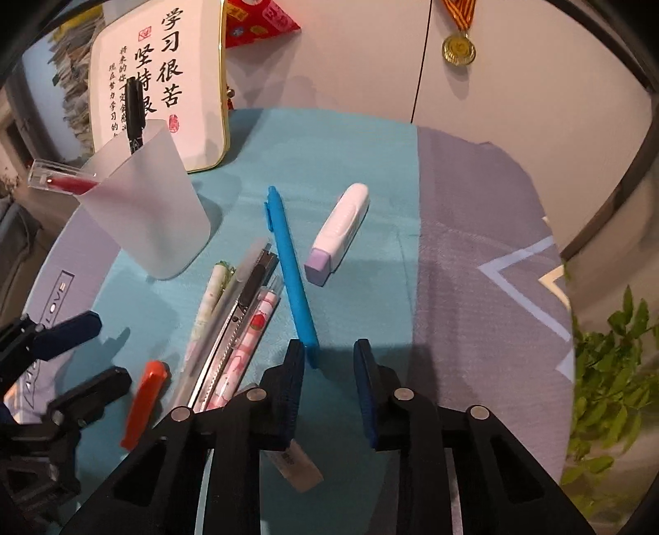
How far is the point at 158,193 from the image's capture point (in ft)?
0.375

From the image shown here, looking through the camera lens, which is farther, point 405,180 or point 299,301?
point 405,180

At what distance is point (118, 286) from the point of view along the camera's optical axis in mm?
158

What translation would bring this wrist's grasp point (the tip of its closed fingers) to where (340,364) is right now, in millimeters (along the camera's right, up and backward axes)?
(6, -9, -5)

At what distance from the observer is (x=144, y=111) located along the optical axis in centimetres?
10.7

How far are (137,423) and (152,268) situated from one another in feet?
0.345

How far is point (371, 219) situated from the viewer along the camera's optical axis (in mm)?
183

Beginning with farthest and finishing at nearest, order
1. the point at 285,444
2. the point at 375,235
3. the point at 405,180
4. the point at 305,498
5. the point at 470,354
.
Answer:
the point at 405,180
the point at 375,235
the point at 470,354
the point at 305,498
the point at 285,444

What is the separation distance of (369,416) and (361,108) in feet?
1.750

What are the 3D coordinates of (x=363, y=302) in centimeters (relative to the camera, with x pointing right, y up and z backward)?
(2.2, -1.3, -15.2)

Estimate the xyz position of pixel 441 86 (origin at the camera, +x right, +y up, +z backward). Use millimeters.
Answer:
(209, 356, -328)

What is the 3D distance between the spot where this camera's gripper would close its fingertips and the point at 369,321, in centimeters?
3.2

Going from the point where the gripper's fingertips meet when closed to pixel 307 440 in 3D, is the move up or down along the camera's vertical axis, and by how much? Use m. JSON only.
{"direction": "down", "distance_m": 0.047}

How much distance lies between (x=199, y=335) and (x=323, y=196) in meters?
0.137

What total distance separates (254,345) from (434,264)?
0.416 ft

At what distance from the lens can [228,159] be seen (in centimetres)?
22.7

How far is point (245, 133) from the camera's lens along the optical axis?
253 millimetres

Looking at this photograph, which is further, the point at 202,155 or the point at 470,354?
the point at 202,155

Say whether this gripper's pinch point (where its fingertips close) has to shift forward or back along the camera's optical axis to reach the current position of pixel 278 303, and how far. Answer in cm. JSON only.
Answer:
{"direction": "forward", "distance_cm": 2.4}

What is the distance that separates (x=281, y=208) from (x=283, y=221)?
14 millimetres

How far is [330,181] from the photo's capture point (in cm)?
20.4

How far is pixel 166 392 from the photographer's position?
0.122 m

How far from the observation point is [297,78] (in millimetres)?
397

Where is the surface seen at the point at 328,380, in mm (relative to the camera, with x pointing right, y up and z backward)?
(1, -54, -130)

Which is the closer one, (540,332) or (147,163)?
(147,163)

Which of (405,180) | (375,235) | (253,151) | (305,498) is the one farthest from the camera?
(253,151)

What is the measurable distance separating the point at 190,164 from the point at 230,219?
0.097m
